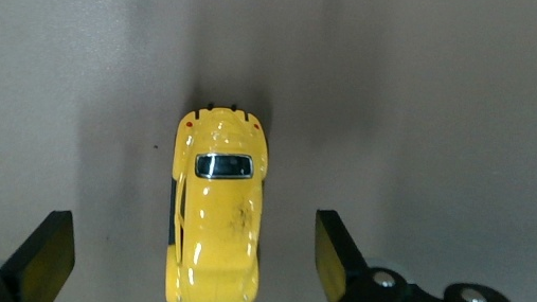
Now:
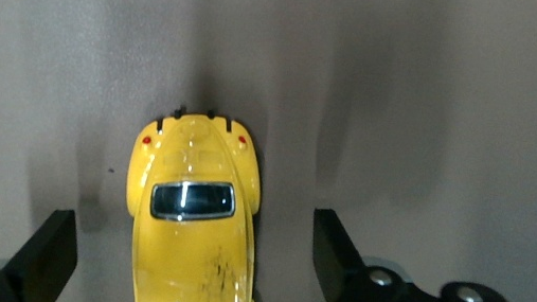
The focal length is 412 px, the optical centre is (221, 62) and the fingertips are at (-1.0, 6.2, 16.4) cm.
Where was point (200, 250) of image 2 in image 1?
[230, 199]
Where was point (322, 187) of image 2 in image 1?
[308, 166]
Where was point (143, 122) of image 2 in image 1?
[183, 111]
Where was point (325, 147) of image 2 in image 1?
[312, 136]
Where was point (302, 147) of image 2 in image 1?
[295, 135]
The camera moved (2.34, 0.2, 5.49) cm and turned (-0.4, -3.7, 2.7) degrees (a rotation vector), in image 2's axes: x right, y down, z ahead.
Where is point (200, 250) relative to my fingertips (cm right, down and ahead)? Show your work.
Match in image 1: (230, 199)
Lens distortion: small
Without the rotation = (230, 199) rotated by (0.4, 3.7, -2.7) degrees = (263, 195)
Disparity in x = 263 − 200 = 63 px
Pixels from centre = 263 − 221 = 42 px
Depth = (focal length × move right − pixels from centre × move ahead) / disparity = (412 × 2.34 − 42 × 5.49) / 63 = (964.08 − 230.58) / 63 = 733.5 / 63 = 11.6 cm
Right of the camera = (x − centre x) × depth / focal length = (200 − 221) × 11.6 / 412 = -0.6 cm
Down from the camera = (y − centre y) × depth / focal length = (250 − 62) × 11.6 / 412 = 5.3 cm
Offset = (right, down, depth) − fingertips = (-0.6, 5.3, 11.6) − (-1.0, 6.2, 16.4) = (0.4, -0.9, -4.8) cm
Would the fingertips close on that exact spot? maybe
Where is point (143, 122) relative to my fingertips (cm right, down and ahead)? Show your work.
Match in image 1: (183, 111)
Lens distortion: small
Without the rotation = (183, 111) rotated by (0.4, 3.7, -2.7) degrees = (212, 109)
Disparity in x = 212 − 143 = 69 px
Pixels from centre = 212 − 221 = -9 px
Depth = (focal length × move right − pixels from centre × move ahead) / disparity = (412 × 2.34 − (-9) × 5.49) / 69 = (964.08 − (-49.41)) / 69 = 1013.49 / 69 = 14.7 cm
Right of the camera = (x − centre x) × depth / focal length = (143 − 221) × 14.7 / 412 = -2.8 cm
Down from the camera = (y − centre y) × depth / focal length = (122 − 62) × 14.7 / 412 = 2.1 cm
Offset = (right, down, depth) − fingertips = (-2.8, 2.1, 14.7) − (-1.0, 6.2, 16.4) = (-1.8, -4.1, -1.7) cm
Would the fingertips close on that exact spot? no
